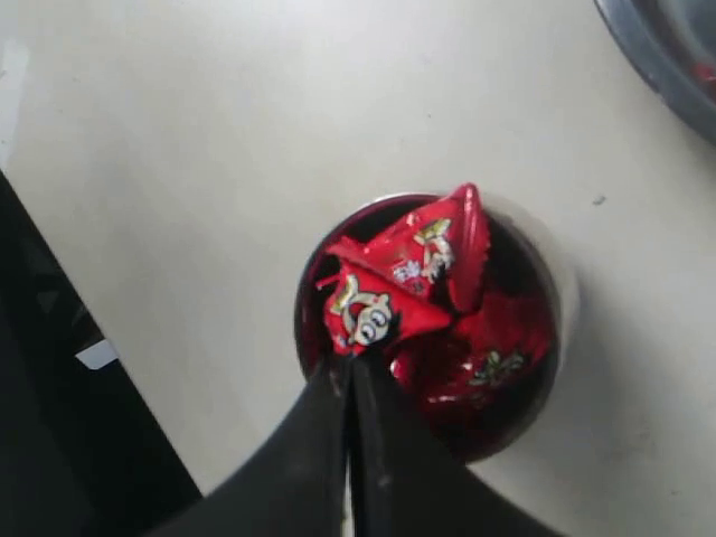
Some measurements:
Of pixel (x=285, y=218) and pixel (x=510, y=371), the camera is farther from pixel (x=285, y=218).
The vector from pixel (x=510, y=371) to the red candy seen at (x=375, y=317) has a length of 1.4 in.
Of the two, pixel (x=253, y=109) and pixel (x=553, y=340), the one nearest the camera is pixel (x=553, y=340).
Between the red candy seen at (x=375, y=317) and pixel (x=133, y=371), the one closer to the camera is the red candy seen at (x=375, y=317).
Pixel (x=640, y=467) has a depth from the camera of 7.3 in.
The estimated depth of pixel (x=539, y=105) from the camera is 7.7 in.
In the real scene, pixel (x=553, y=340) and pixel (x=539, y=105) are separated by 4.1 in, point to point.
